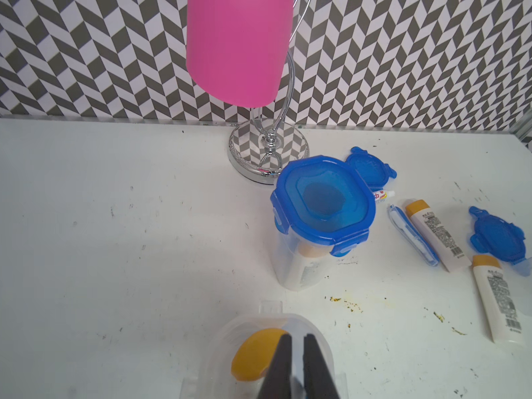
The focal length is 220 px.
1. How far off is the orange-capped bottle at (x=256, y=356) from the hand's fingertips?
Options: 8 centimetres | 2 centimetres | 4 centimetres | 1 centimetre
4 centimetres
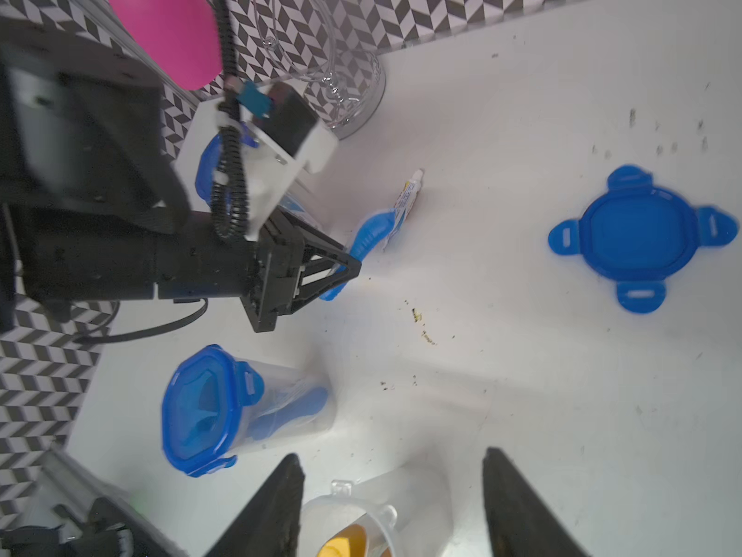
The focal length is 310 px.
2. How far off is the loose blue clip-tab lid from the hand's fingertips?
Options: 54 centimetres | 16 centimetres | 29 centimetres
29 centimetres
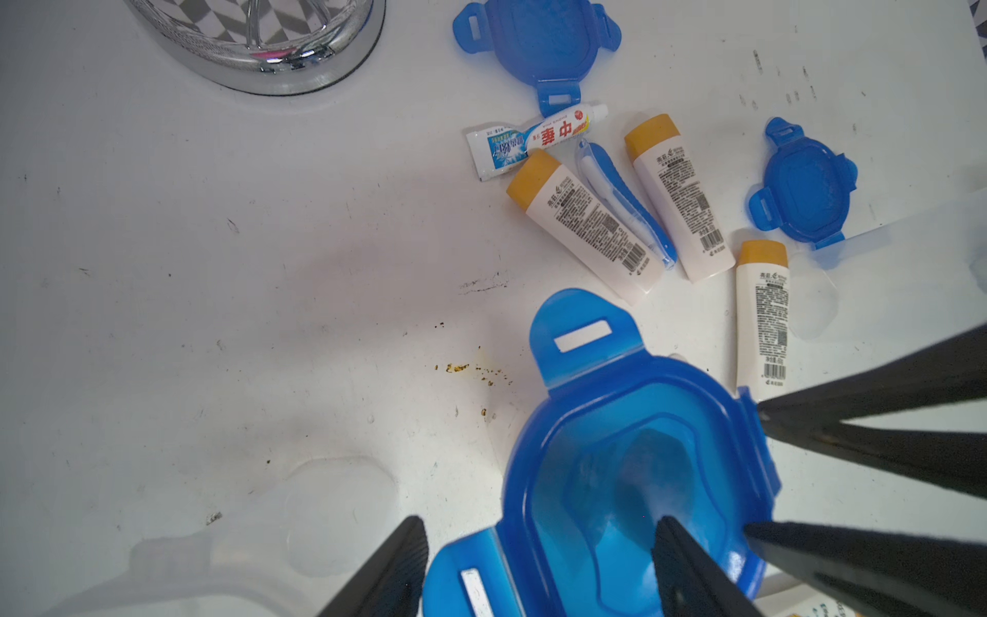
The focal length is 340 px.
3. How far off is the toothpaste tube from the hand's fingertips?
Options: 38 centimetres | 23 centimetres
23 centimetres
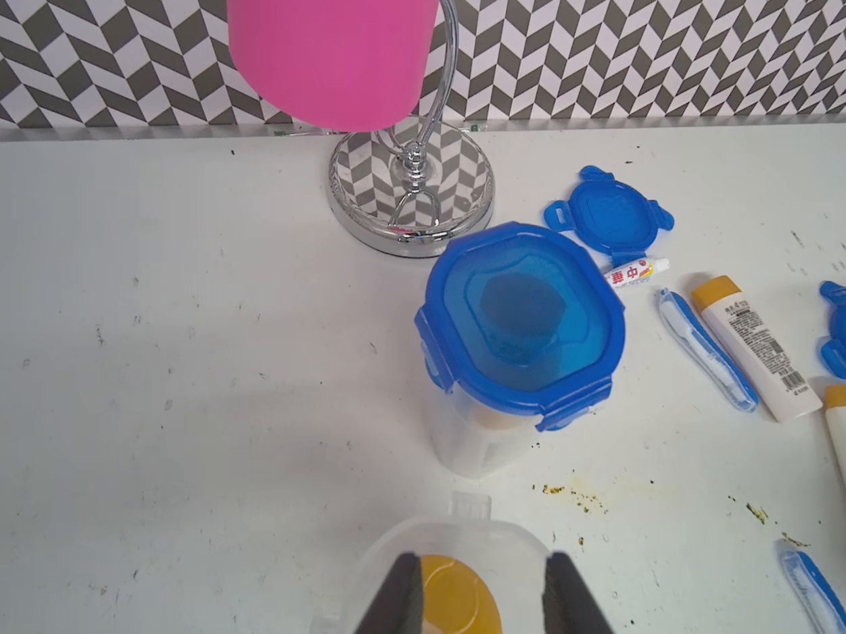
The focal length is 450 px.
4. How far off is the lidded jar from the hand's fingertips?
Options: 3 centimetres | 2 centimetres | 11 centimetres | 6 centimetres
11 centimetres
